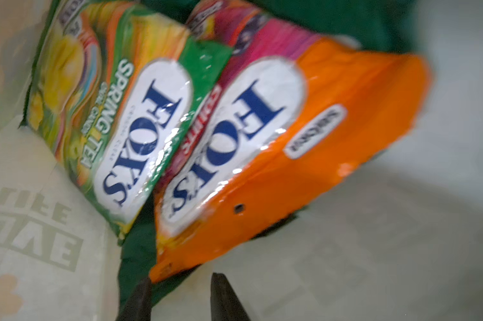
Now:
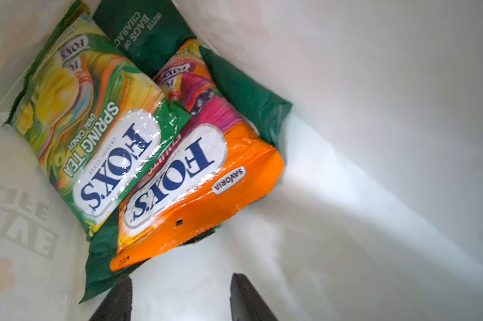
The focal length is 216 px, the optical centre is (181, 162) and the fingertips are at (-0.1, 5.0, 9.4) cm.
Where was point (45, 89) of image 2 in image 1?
[49, 69]
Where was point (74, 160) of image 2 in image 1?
[90, 146]
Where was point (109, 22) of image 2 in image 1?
out of view
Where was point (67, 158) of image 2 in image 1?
[83, 146]
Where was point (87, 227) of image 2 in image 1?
[117, 228]
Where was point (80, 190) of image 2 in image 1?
[102, 182]
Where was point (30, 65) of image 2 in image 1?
[36, 50]
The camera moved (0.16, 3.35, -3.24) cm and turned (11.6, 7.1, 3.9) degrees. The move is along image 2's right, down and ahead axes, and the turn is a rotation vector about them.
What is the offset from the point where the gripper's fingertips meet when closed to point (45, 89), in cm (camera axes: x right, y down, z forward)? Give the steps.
Match in image 1: (49, 69)
Lens distortion: small
With the camera's turn undone = (49, 69) rotated by (-11.6, -7.1, -3.9) degrees = (14, 122)
Disparity in y = 122 - 89 = 33 px
Pixels from centre = 122 - 162 = -40 px
Depth = (focal length * move down - pixels from centre * move ahead) / disparity = (216 * 3.35 - (-40) * (-3.24)) / 33 = (723.6 - 129.6) / 33 = 594 / 33 = 18.0 cm
Right of the camera ≈ -11.3 cm
Down from the camera ≈ -5.8 cm
From the fingertips = (right, down, depth) - fingertips = (-11.3, -5.8, 18.0) - (-0.1, 5.0, 9.4) = (-11.2, -10.8, 8.6) cm
Is that point where the fingertips would close? no
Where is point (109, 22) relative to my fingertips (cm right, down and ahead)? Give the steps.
Match in image 1: out of view, so can't triangulate
Depth by eye ≈ 20.5 cm
Right of the camera ≈ -6.9 cm
Down from the camera ≈ -12.5 cm
From the fingertips = (right, down, depth) - fingertips = (-6.9, -12.5, 20.5) - (-0.1, 5.0, 9.4) = (-6.8, -17.5, 11.1) cm
Is that point where the fingertips would close? no
